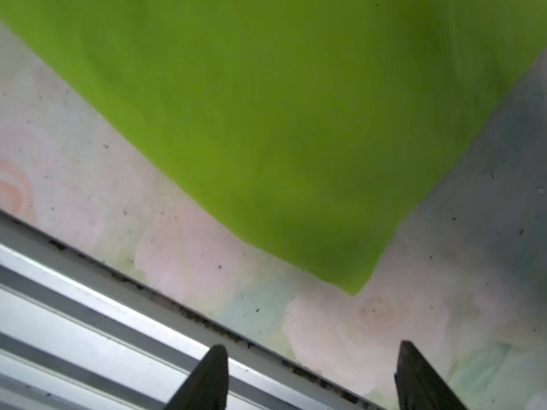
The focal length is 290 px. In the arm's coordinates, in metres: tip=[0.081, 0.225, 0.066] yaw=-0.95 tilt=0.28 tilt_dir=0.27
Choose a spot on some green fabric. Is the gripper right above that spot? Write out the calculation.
Green fabric: pixel (302, 59)
Where the gripper would land: (294, 270)
Gap right in the image: about 0.005 m
Gap up in the image: about 0.095 m
Image right, in the arm's axes = (cos(yaw), sin(yaw)) = (cos(-0.95), sin(-0.95)) = (0.582, -0.813)
Image up, in the arm's axes = (-sin(yaw), cos(yaw)) = (0.813, 0.582)
Move = gap right * image right + gap up * image up = 0.005 * (0.582, -0.813) + 0.095 * (0.813, 0.582) = (0.080, 0.051) m
Goal = tip + move = (0.081, 0.225) + (0.080, 0.051) = (0.161, 0.276) m
Distance to move = sqrt(0.080^2 + 0.051^2) = 0.095 m
Lined up (within 0.02 m)? 0.095 >= 0.02, so no
